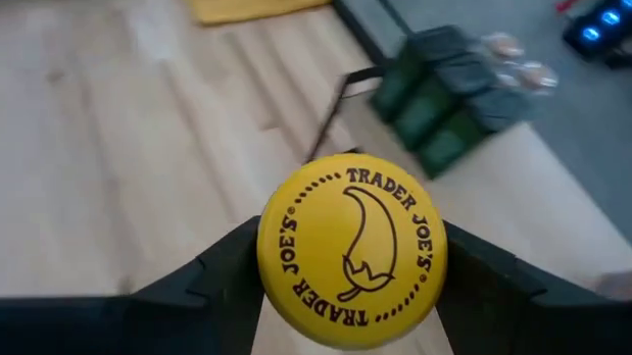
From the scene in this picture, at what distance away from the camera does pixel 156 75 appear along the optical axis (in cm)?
44.8

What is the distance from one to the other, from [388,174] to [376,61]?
0.514m

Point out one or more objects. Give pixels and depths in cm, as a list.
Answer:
- yellow-lidded jar [350,249]: 7.9 cm

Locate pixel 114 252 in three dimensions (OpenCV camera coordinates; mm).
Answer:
(-211, 79, 346)

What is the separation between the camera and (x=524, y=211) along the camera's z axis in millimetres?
304

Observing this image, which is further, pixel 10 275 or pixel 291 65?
pixel 291 65

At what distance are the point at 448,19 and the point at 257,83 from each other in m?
1.989

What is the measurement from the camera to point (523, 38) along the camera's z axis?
214.7 centimetres

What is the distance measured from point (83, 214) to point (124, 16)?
29.9 cm

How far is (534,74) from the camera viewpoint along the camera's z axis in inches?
11.82

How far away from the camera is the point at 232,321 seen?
71 millimetres

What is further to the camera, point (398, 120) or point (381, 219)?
point (398, 120)

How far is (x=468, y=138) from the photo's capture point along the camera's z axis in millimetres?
240

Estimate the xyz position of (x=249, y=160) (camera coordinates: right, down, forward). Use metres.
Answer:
(-0.085, -0.022, 0.427)

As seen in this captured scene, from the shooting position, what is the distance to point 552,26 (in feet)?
7.505

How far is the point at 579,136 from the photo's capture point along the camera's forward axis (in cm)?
184.4
